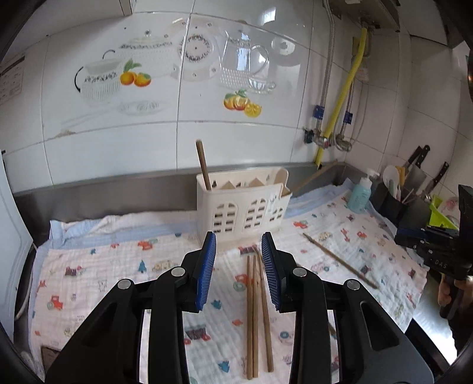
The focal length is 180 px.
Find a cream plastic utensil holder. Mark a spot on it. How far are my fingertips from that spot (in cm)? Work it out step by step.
Where the fingertips would meet: at (238, 238), depth: about 13.1 cm
Cream plastic utensil holder: at (242, 206), depth: about 31.4 cm
Ahead = object depth - fingertip depth = 31.4 - 13.1 = 18.3 cm
Right of the fingertips: about 0.7 cm
Down from the fingertips: about -0.7 cm
Distance = sqrt(ahead^2 + right^2 + down^2) = sqrt(18.3^2 + 0.7^2 + (-0.7)^2) = 18.3 cm
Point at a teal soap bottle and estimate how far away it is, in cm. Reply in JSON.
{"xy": [359, 194], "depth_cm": 52.2}
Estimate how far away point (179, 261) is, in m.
0.310
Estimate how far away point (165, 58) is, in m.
0.264
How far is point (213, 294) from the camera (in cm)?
26.2
